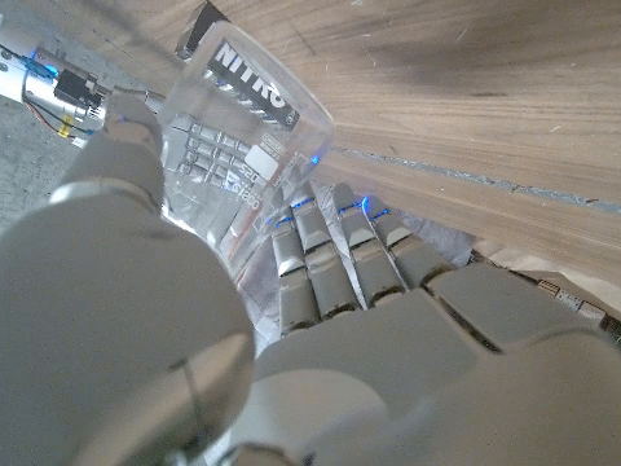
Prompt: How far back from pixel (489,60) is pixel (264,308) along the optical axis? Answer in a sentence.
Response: The gap is 700 millimeters.

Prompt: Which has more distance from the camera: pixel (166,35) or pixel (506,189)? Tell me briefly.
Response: Pixel (166,35).

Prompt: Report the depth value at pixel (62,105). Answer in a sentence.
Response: I'd estimate 373 millimeters.

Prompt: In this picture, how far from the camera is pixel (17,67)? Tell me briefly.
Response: Estimated at 346 millimeters.

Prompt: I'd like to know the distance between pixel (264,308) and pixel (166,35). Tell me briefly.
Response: roughly 640 millimeters

